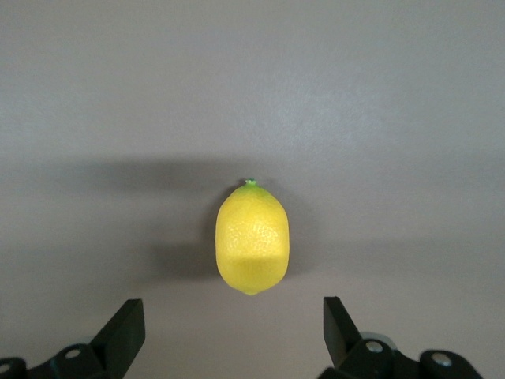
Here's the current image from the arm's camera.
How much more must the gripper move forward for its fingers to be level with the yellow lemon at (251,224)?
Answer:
Roughly 62 mm.
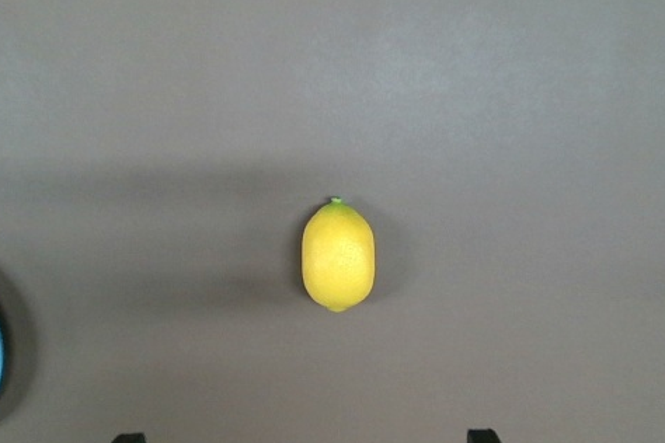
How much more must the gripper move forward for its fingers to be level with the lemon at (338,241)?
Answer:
Roughly 262 mm.
